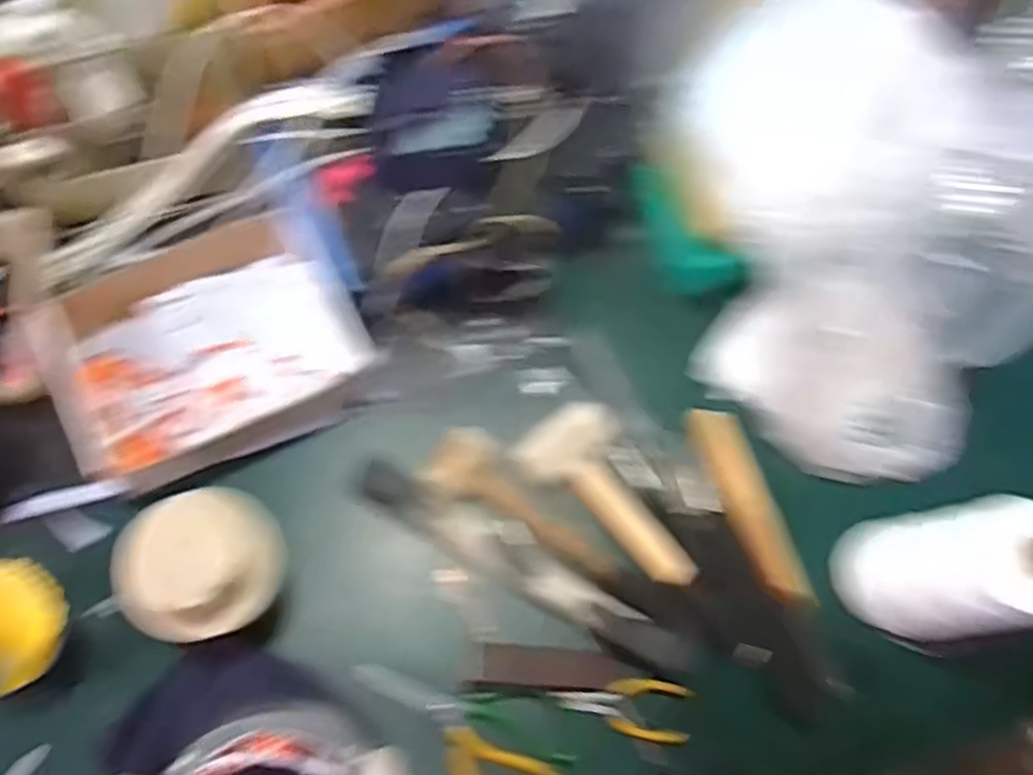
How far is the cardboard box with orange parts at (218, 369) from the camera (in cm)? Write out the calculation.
Opposite edges: (57, 414), (349, 297)
Physical size across the view: about 29.1 cm
Size in pixels = sqrt((349 - 57)^2 + (414 - 297)^2) = 315 px
Focal length: about 790 px
Distance from the camera = focal length * physical size / size in pixels = 790 * 29.1 / 315 = 73.0 cm
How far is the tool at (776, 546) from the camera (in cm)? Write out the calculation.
Opposite edges: (711, 409), (818, 715)
Physical size across the view: about 27.9 cm
Size in pixels = sqrt((818 - 711)^2 + (715 - 409)^2) = 324 px
Distance from the camera = focal length * physical size / size in pixels = 790 * 27.9 / 324 = 68.0 cm
